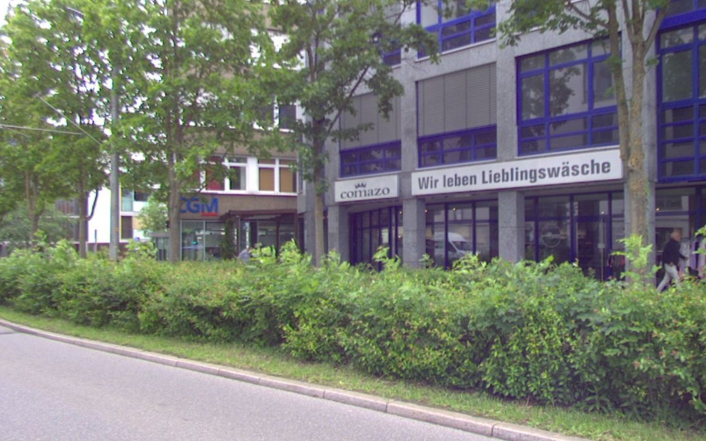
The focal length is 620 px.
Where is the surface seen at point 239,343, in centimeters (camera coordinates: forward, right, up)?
(943, -164, -177)

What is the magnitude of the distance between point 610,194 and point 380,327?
43.0 feet

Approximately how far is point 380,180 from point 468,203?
10.8 ft

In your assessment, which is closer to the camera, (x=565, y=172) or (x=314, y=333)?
(x=314, y=333)

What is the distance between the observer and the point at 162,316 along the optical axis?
34.0 feet

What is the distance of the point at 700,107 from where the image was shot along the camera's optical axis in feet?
45.8

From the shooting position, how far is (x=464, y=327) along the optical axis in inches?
240

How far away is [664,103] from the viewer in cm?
1462

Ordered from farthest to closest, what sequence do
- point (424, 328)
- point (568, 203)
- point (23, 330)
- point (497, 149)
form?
point (568, 203)
point (497, 149)
point (23, 330)
point (424, 328)

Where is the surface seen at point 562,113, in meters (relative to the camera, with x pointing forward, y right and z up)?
(19.41, 6.73, 3.36)

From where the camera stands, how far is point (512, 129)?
1715 centimetres

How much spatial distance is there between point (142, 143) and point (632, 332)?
2522cm

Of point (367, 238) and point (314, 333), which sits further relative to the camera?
point (367, 238)

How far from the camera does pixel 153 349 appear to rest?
32.6 feet

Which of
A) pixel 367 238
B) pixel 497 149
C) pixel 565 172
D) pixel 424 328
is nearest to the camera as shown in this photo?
pixel 424 328

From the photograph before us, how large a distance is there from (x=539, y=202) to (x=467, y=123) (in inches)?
146

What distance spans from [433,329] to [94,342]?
7.06m

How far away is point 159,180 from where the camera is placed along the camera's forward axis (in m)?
23.4

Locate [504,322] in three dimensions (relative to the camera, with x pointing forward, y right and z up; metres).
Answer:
(5.61, 1.40, -0.92)

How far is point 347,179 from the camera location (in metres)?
22.3

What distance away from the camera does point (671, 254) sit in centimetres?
1501

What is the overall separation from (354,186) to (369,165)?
89 cm
